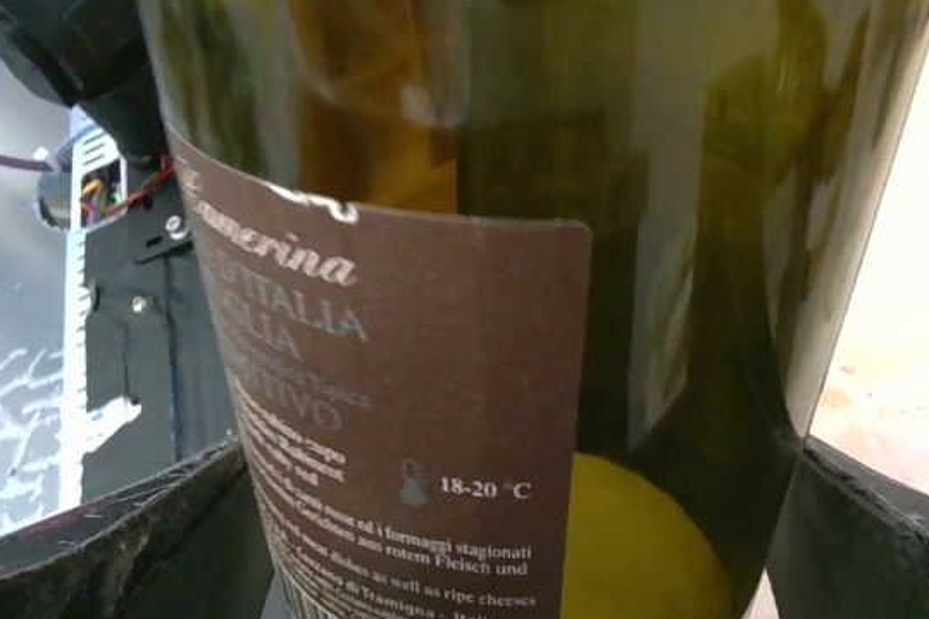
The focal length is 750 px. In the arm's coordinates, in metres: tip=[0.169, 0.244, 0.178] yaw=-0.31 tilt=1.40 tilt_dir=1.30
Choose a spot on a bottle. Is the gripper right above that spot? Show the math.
Bottle: at (533, 118)
Going straight down, the gripper lands at: (624, 593)
Gap right in the image ≈ 0.024 m, ignoring height (the point only appears left of the landing spot because of the viewpoint)
Gap up in the image ≈ -0.015 m, ignoring height (the point only appears above the landing spot because of the viewpoint)
Image right, in the arm's axes = (cos(yaw), sin(yaw)) = (cos(-0.31), sin(-0.31)) = (0.952, -0.305)
Image up, in the arm's axes = (-sin(yaw), cos(yaw)) = (0.305, 0.952)
Move = gap right × image right + gap up × image up = 0.024 × (0.952, -0.305) + (-0.015) × (0.305, 0.952) = (0.018, -0.022) m
Goal = tip + move = (0.169, 0.244) + (0.018, -0.022) = (0.187, 0.222) m
Length of the move = √(0.018² + (-0.022)²) = 0.028 m
Lined up (within 0.02 m)? 0.028 ≥ 0.02, so no
